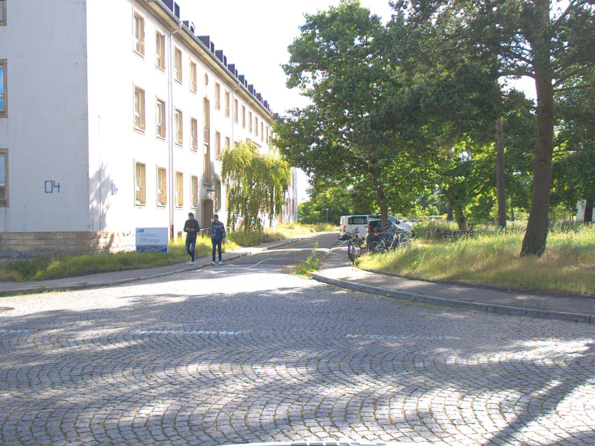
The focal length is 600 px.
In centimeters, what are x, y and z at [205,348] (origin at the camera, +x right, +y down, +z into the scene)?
(-109, 142, 717)

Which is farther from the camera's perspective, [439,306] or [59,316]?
[439,306]

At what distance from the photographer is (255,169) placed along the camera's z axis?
140 ft

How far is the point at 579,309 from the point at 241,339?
19.4 feet

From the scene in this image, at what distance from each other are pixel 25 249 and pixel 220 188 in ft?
69.5

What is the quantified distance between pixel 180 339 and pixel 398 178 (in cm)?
2634

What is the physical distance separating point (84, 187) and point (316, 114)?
45.4ft

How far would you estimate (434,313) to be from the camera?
10.0m

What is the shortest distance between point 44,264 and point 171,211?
11941 millimetres

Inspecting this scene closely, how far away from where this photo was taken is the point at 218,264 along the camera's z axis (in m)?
22.4

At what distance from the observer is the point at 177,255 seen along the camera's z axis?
24.3m

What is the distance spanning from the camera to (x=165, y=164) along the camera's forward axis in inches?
1293

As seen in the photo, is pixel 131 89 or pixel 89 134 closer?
pixel 89 134

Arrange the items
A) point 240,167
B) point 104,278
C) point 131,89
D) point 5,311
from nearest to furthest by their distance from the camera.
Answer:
1. point 5,311
2. point 104,278
3. point 131,89
4. point 240,167

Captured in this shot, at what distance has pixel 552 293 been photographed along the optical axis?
11706mm

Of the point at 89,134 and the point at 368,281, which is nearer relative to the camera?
the point at 368,281

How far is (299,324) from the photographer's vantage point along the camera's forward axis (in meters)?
8.93

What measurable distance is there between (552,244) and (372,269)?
7.08m

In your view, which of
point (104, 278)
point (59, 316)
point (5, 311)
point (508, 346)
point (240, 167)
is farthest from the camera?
point (240, 167)

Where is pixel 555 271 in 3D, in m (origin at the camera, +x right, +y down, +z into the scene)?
(5.74, 1.04, 13.30)

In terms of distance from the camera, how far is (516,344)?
7194 mm

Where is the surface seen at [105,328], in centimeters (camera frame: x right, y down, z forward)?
(-275, 145, 866)

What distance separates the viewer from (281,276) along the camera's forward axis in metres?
17.1
